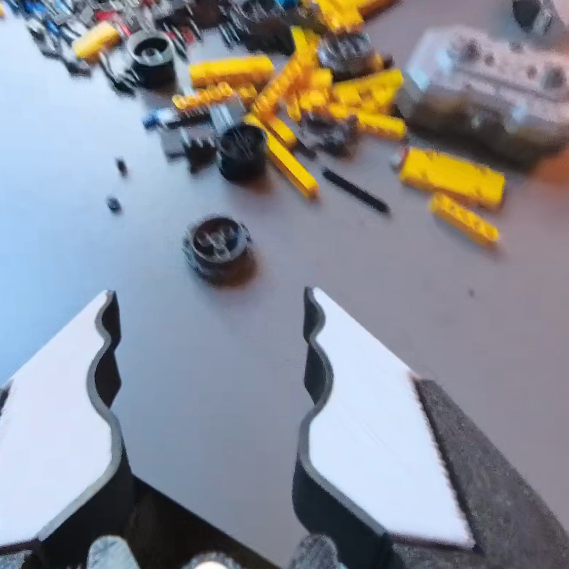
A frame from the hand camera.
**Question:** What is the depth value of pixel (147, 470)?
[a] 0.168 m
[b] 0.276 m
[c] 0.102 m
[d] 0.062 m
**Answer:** a

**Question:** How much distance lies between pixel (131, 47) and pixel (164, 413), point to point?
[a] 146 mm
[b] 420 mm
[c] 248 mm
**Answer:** c

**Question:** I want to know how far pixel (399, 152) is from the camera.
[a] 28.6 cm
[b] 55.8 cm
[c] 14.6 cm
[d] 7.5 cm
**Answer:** a

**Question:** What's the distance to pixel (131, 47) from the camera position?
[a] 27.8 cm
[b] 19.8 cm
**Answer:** a

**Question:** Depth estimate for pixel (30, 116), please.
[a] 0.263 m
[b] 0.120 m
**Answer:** a

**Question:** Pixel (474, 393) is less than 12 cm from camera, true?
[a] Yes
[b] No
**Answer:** b

